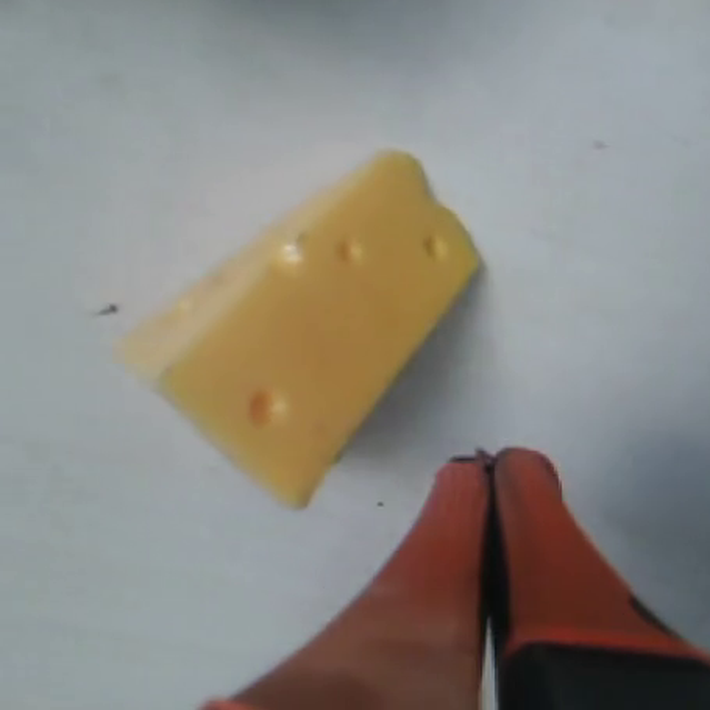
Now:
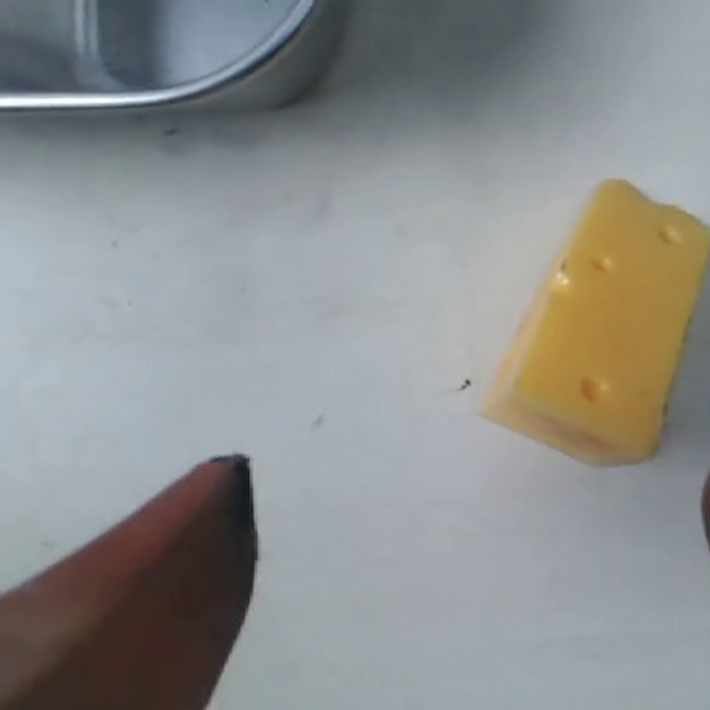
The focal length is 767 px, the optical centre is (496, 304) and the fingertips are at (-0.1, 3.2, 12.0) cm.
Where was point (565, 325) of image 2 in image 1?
[269, 311]
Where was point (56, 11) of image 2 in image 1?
out of view
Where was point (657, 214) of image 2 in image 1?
[433, 216]
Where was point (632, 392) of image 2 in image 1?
[309, 425]
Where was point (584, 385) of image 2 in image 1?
[255, 399]
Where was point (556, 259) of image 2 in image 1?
[294, 221]
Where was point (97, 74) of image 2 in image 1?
out of view
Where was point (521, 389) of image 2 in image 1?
[170, 382]
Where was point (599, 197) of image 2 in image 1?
[379, 168]
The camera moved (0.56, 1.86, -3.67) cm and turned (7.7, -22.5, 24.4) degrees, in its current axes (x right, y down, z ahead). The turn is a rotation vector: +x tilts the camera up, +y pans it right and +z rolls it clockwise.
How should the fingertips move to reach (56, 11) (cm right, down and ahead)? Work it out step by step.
Same point in image 1: out of view, so can't triangulate
Depth ≈ 18.3 cm
Right of the camera = (x − centre x) × depth / focal length = (56 − 496) × 18.3 / 767 = -10.5 cm
Down from the camera = (y − centre y) × depth / focal length = (11 − 304) × 18.3 / 767 = -7.0 cm
From the fingertips = (right, down, depth) − fingertips = (-10.5, -7.0, 18.3) − (-0.1, 3.2, 12.0) = (-10.4, -10.2, 6.3) cm
Between the fingers? no
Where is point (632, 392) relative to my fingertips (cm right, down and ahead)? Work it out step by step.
Same point in image 1: (309, 425)
Lens distortion: small
Without the rotation = (309, 425) rotated by (-7.7, 22.5, -24.4) degrees = (697, 536)
Shift in y = 536 − 392 = 144 px
Pixels from centre = 536 − 304 = 232 px
Depth = (focal length × move down − pixels from centre × move ahead) / shift = (767 × 1.86 − 232 × (-3.67)) / 144 = (1426.62 − (-851.44)) / 144 = 2278.06 / 144 = 15.8 cm
Right of the camera = (x − centre x) × depth / focal length = (632 − 496) × 15.8 / 767 = 2.8 cm
Down from the camera = (y − centre y) × depth / focal length = (392 − 304) × 15.8 / 767 = 1.8 cm
From the fingertips = (right, down, depth) − fingertips = (2.8, 1.8, 15.8) − (-0.1, 3.2, 12.0) = (2.9, -1.4, 3.8) cm
Between the fingers? no
